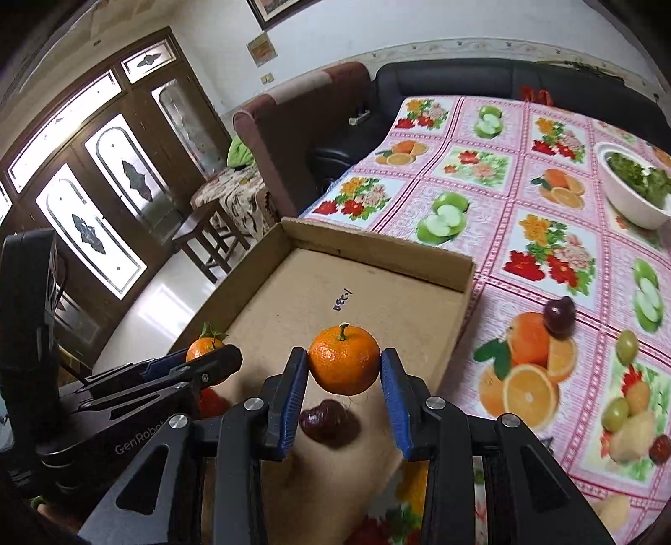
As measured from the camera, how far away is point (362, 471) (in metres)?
0.131

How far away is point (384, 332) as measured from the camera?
19.1 centimetres

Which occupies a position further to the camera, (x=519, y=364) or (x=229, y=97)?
(x=229, y=97)

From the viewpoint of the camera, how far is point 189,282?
78.27 inches

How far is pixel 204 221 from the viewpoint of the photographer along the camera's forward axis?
1.470 meters

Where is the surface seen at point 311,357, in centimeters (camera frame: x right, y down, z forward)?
(-1.5, 3.2, 11.8)

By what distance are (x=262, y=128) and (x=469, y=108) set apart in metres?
0.983

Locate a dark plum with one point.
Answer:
[322,420]

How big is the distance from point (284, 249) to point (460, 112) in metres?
0.374

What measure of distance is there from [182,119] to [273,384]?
3263 millimetres

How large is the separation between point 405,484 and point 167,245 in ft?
10.402

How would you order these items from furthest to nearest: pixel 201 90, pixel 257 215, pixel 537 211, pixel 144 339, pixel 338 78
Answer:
1. pixel 201 90
2. pixel 144 339
3. pixel 257 215
4. pixel 338 78
5. pixel 537 211

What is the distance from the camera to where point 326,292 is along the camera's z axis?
0.762ft

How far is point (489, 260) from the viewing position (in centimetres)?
20.4

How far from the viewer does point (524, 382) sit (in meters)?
0.135

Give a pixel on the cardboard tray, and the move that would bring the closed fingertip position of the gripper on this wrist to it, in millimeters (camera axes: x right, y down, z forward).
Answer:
(380, 252), offset (31, -67, 88)

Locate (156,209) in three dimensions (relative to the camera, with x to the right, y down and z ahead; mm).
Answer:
(-2048, -868, 2208)

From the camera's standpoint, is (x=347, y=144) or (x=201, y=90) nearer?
(x=347, y=144)

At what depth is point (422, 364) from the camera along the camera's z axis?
0.549 ft
